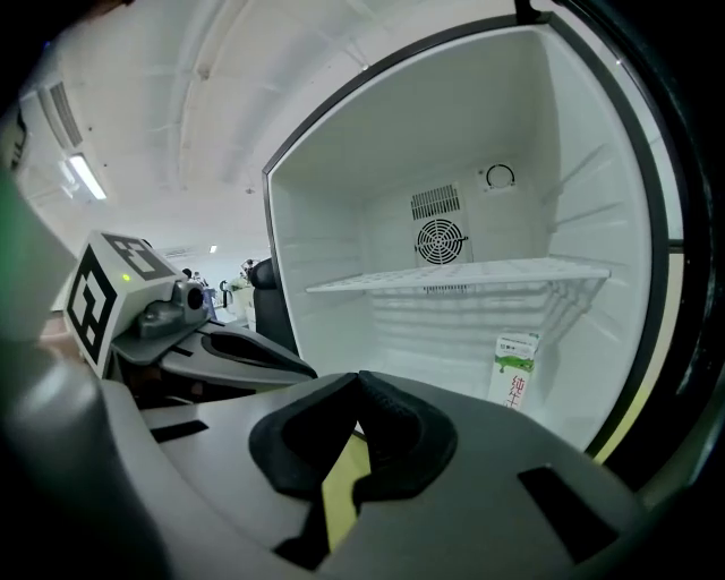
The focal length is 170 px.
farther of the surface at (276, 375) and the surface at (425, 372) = The surface at (425, 372).
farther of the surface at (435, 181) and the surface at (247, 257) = The surface at (247, 257).
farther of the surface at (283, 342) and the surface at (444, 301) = The surface at (283, 342).
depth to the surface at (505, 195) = 21 centimeters.
